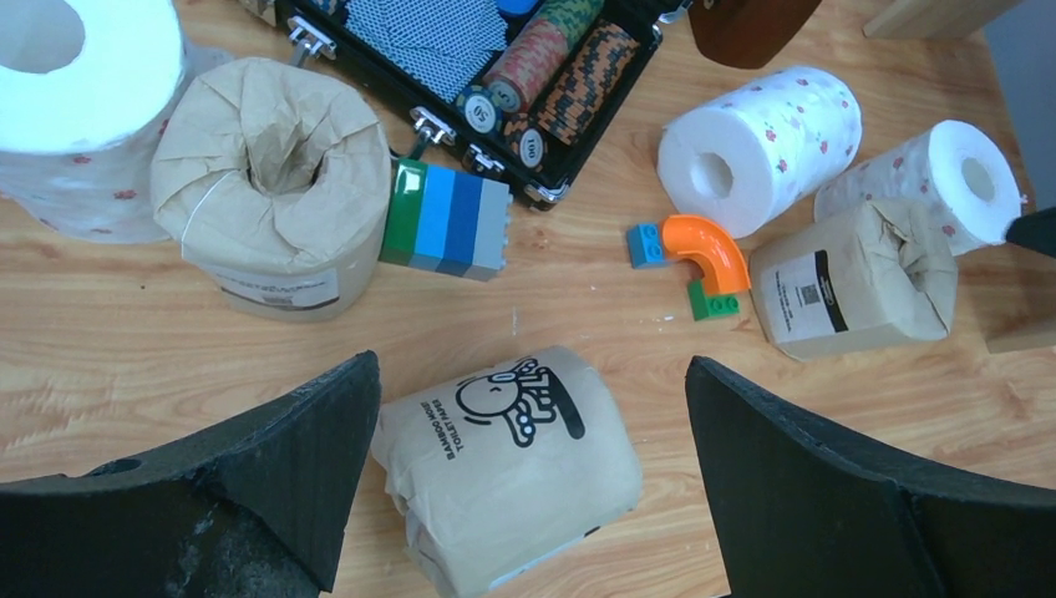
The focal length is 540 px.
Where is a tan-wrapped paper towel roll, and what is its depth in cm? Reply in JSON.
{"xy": [503, 451], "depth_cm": 26.2}
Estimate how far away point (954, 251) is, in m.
0.445
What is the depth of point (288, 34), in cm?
37.3
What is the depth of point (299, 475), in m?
0.098
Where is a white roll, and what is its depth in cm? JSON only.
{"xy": [754, 150], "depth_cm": 37.5}
